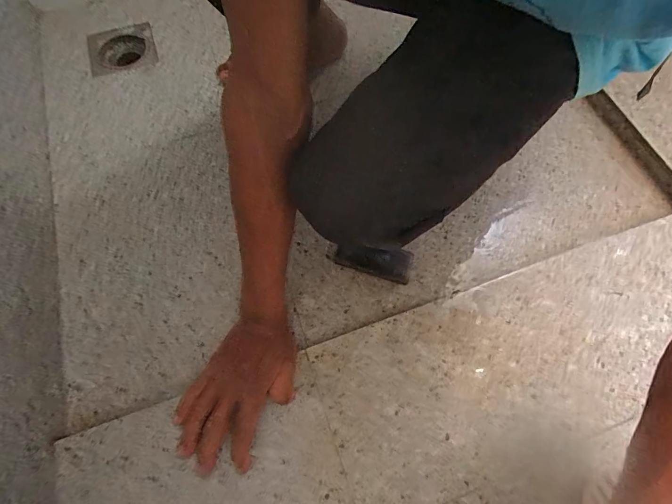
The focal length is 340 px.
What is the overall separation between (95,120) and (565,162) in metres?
0.791

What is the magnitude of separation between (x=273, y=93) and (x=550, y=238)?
0.445 metres

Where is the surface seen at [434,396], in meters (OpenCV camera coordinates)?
(0.115, 0.170, 0.399)

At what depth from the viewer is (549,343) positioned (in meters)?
0.424

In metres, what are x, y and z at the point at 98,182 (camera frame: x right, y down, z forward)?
(-0.376, -0.110, 0.539)

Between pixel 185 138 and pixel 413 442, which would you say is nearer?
pixel 413 442

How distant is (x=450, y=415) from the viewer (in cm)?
39.3

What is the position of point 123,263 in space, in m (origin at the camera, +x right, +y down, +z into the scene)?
(-0.304, 0.016, 0.487)

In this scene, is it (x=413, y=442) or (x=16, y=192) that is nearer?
(x=413, y=442)

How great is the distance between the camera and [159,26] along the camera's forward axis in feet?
2.192

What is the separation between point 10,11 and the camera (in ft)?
1.931

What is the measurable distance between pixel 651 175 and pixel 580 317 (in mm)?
305

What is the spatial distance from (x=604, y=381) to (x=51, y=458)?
63.2 centimetres

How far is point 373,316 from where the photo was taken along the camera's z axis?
1.508 feet

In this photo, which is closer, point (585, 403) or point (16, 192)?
point (585, 403)

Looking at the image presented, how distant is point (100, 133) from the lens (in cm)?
57.9

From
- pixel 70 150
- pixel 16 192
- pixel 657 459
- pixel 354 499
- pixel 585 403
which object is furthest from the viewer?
pixel 70 150

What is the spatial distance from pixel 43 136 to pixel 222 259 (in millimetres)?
375

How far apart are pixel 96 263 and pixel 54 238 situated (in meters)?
0.071

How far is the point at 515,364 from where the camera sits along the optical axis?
1.353 feet

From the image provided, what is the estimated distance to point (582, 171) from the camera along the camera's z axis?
55.0 cm

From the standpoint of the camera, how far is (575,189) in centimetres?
53.7

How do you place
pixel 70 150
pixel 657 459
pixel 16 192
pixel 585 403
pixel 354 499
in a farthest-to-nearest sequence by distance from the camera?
pixel 70 150, pixel 16 192, pixel 585 403, pixel 354 499, pixel 657 459
